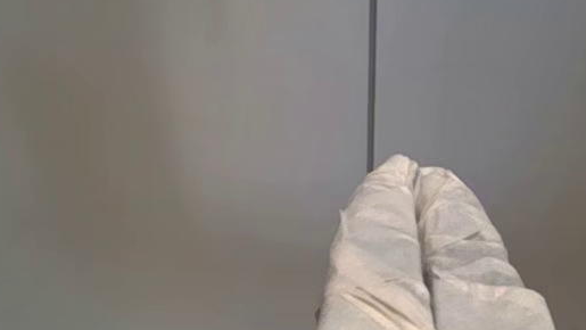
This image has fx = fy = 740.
From the camera, how far is pixel [0, 247]? Answer in centimetres. No need to be exact.
61 cm
In the actual world, the cupboard doors at [74, 155] is how far from pixel [208, 10]? Answer in centimetres. No need to be exact.
16 cm
Please determine how far apart pixel [192, 180] and pixel [518, 253] are. Answer in centimetres. No need to be exact.
27 cm
